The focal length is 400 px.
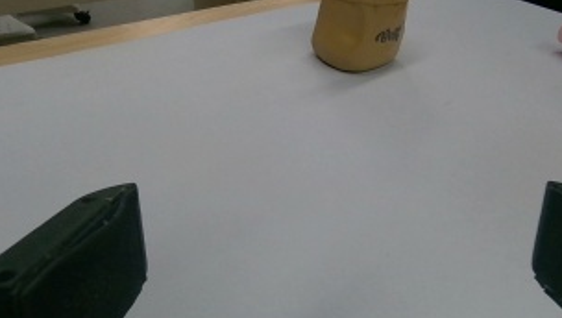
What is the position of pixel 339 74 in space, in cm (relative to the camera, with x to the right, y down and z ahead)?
(5.2, -7.5, 35.9)

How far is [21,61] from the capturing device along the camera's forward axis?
1.150ft

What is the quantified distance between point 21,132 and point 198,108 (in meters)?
0.116

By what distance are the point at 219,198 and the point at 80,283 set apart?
163 mm

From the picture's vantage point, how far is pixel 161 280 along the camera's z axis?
0.184 meters

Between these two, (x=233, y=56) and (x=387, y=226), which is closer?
(x=387, y=226)

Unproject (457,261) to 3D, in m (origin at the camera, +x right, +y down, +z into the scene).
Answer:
(0.090, 0.052, 0.199)

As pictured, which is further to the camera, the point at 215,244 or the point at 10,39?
the point at 10,39

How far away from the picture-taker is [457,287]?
0.186 metres

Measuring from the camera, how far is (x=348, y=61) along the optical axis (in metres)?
0.351

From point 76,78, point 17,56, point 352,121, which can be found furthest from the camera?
point 17,56

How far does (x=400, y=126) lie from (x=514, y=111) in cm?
10.9

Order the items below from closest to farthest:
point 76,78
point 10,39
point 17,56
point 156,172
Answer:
1. point 156,172
2. point 76,78
3. point 17,56
4. point 10,39

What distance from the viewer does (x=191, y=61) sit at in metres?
0.362

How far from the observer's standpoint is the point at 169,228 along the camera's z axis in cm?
20.9

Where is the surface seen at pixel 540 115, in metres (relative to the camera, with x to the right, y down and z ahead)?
(0.213, -0.036, 0.321)

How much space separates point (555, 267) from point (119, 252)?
0.293 feet

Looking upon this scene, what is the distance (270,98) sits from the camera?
0.319 meters

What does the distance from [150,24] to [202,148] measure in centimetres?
25.7

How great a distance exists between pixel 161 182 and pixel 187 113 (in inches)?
2.96

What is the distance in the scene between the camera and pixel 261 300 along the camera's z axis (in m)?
0.177

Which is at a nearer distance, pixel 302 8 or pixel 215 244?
pixel 215 244

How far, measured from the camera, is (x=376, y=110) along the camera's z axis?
314mm
